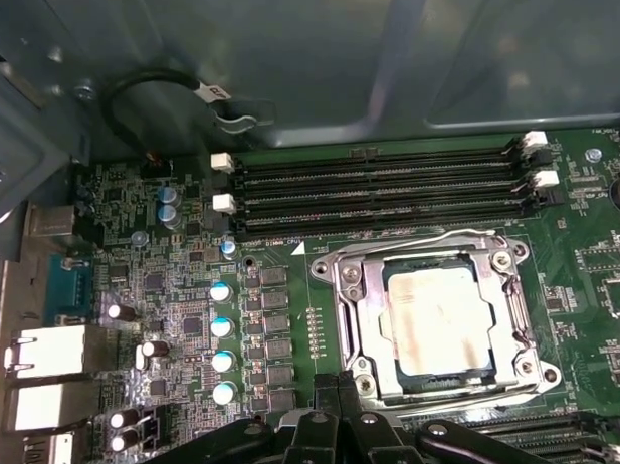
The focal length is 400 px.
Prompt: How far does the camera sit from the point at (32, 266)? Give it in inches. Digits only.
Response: 6.1

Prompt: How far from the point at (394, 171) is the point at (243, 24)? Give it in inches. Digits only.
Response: 3.9

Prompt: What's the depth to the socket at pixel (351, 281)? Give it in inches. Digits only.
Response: 6.9

